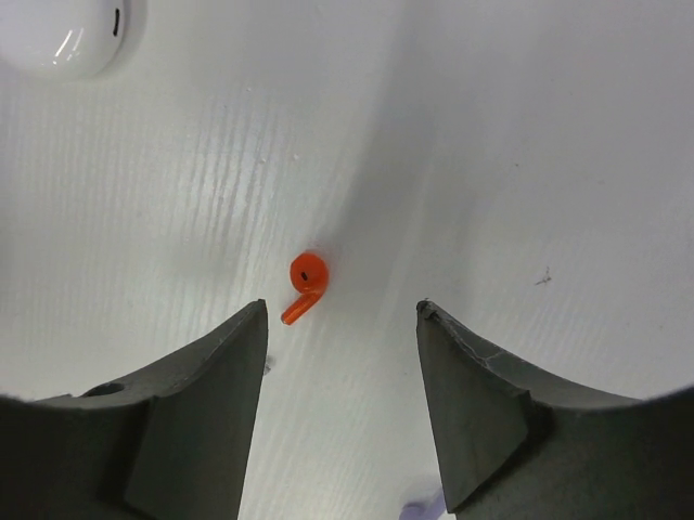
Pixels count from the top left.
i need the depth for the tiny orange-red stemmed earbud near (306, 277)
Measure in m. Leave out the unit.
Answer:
0.173
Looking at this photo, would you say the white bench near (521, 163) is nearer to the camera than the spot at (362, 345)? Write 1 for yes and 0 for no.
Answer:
1
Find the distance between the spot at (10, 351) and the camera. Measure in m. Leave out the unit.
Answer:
0.194
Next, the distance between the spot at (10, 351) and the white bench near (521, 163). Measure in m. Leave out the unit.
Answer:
0.237
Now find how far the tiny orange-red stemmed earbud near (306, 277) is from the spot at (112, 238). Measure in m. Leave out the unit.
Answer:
0.083
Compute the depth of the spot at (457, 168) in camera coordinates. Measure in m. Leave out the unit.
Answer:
0.159
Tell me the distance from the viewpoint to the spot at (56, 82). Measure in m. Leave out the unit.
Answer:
0.159
